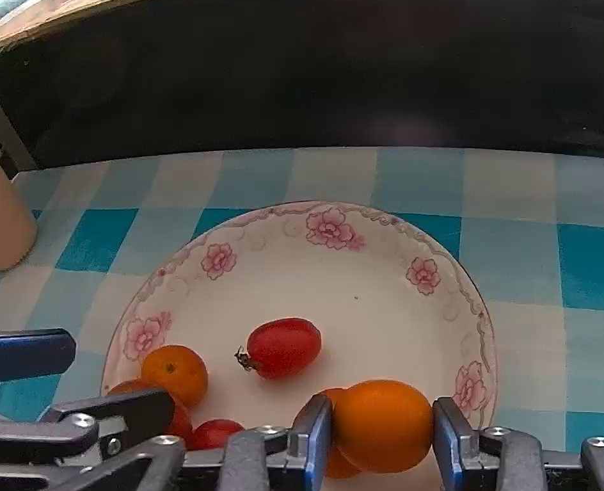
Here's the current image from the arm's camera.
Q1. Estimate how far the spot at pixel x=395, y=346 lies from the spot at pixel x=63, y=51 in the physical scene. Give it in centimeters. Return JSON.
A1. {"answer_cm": 29.3}

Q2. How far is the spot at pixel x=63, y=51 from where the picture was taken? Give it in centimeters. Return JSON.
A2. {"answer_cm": 28.8}

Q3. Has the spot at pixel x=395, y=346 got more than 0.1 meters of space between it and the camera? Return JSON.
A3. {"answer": true}

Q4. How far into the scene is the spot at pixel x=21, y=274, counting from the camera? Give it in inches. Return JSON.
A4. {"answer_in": 12.9}

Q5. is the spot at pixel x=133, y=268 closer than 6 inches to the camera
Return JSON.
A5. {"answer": false}

